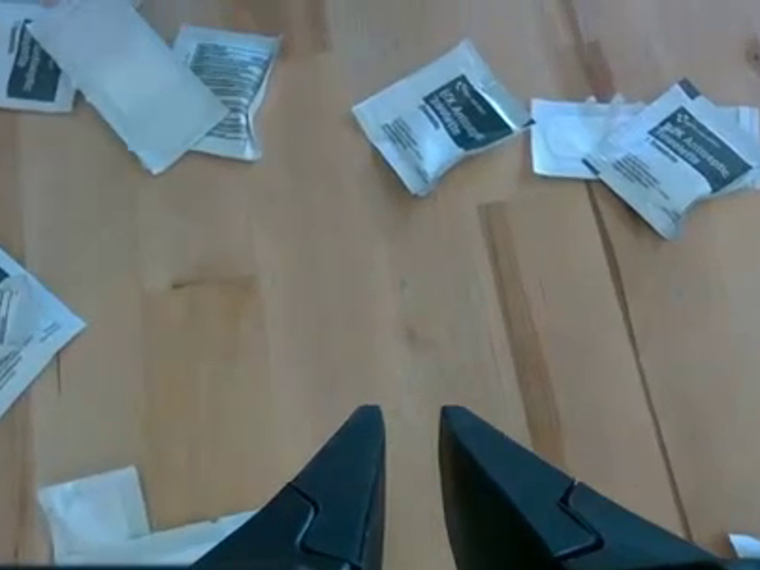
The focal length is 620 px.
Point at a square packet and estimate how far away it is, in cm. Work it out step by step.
Pixel: (676, 157)
Opposite edges: (637, 115), (716, 194)
Size in the image = sqrt((716 - 637)^2 + (194 - 115)^2) = 112 px
True size ≈ 4.3 cm
Distance = focal length * true size / size in the image = 620 * 4.3 / 112 = 23.8 cm
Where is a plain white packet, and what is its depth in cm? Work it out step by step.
Pixel: (157, 104)
Opposite edges: (91, 102), (162, 40)
Size in the image = sqrt((162 - 91)^2 + (102 - 40)^2) = 94 px
True size ≈ 3.9 cm
Distance = focal length * true size / size in the image = 620 * 3.9 / 94 = 25.7 cm
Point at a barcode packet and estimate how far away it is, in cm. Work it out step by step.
Pixel: (446, 113)
Opposite edges: (382, 156), (497, 80)
Size in the image = sqrt((497 - 382)^2 + (156 - 80)^2) = 138 px
True size ≈ 5.7 cm
Distance = focal length * true size / size in the image = 620 * 5.7 / 138 = 25.6 cm
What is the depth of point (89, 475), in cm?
21.6
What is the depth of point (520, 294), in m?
0.23
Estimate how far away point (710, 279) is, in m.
0.23
